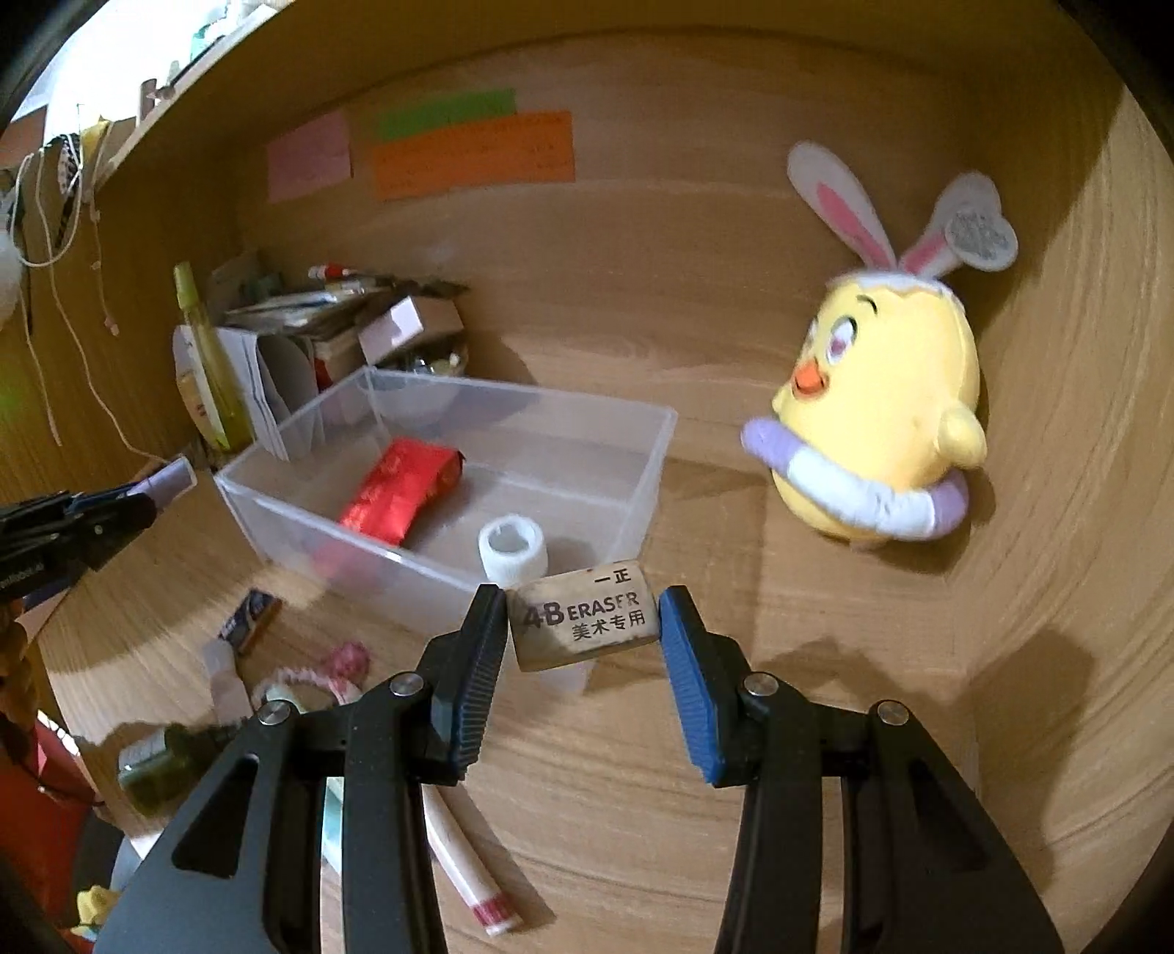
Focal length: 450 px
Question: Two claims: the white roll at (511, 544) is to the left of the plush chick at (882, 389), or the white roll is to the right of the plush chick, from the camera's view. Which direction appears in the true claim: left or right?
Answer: left

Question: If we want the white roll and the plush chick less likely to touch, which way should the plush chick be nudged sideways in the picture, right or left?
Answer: right

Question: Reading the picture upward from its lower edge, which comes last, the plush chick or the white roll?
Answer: the plush chick

